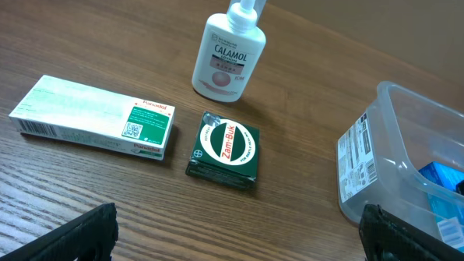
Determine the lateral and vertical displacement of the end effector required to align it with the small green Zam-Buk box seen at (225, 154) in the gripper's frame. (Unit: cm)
The gripper should go 1.3 centimeters left and 5.2 centimeters down.

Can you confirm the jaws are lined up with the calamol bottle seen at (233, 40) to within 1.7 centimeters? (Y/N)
N

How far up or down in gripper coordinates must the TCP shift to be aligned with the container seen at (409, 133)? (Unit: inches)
The up/down move of the end effector in its own frame that lines it up with the container seen at (409, 133) is 2.8 inches down.

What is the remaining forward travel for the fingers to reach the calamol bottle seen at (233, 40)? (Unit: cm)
Looks like 18.5 centimeters.

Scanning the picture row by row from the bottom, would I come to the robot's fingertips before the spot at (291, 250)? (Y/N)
N.

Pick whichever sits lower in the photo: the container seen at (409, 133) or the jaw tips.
In the photo, the jaw tips appear lower than the container seen at (409, 133).

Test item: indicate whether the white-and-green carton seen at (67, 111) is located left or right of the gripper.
I'm going with left.

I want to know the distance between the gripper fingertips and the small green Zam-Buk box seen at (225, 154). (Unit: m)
About 0.137 meters.

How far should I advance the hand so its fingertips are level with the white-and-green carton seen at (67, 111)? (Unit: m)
Roughly 0.121 meters ahead of the tips.

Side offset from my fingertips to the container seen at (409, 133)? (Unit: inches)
Best guess: 8.2 inches right.

